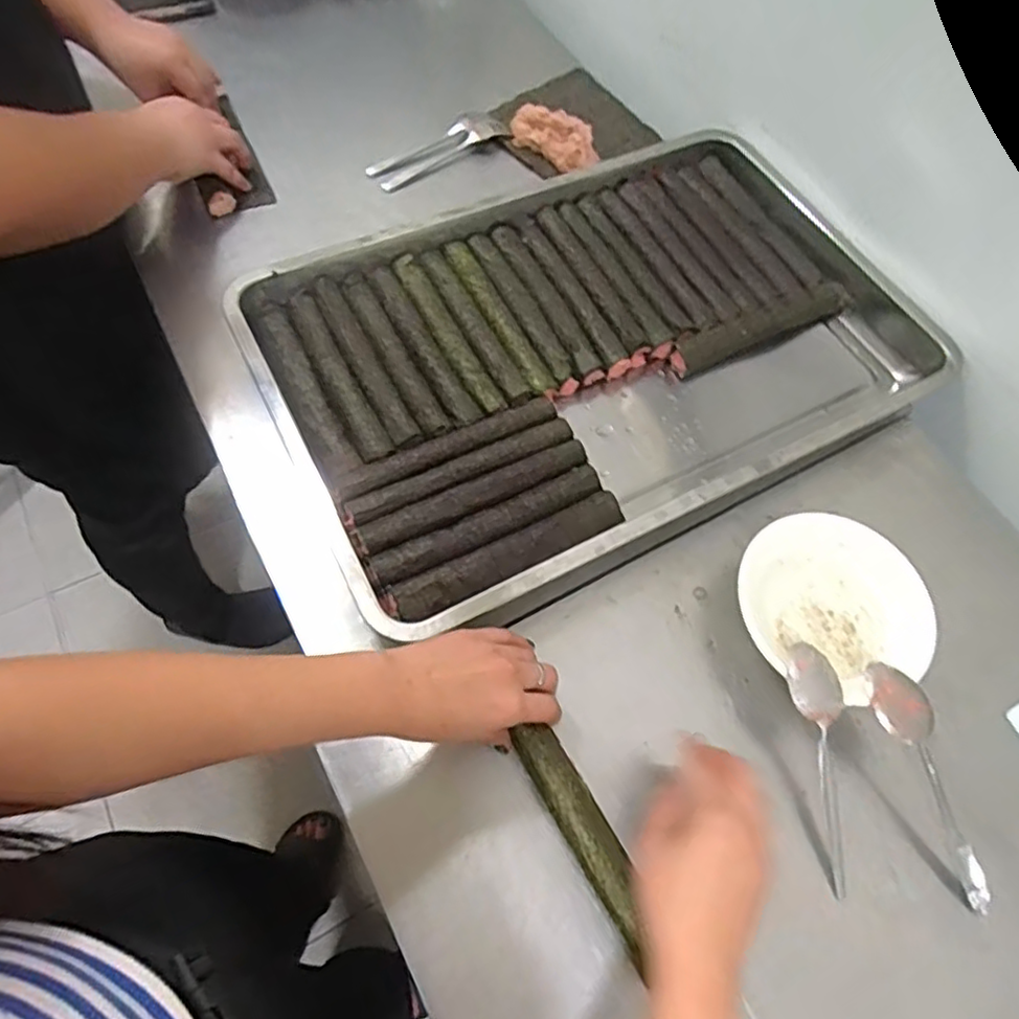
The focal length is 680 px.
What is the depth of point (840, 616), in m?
0.52
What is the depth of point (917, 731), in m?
0.47
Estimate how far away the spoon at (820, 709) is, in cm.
47.5
